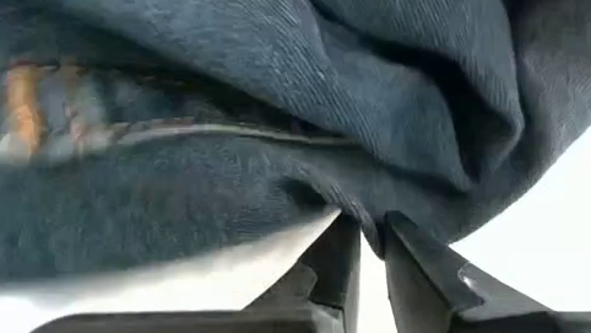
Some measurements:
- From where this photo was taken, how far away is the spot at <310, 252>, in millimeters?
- Close to 79 millimeters.
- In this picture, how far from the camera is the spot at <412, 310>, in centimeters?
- The camera is 7.5 centimeters from the spot at <412, 310>.
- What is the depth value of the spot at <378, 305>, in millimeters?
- The spot at <378, 305> sits about 146 millimeters away.
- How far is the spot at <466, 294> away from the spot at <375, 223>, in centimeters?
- It comes to 5.1 centimeters.
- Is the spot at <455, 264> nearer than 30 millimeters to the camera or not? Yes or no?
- No.
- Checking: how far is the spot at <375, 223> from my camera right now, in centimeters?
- Maybe 11.0 centimeters.
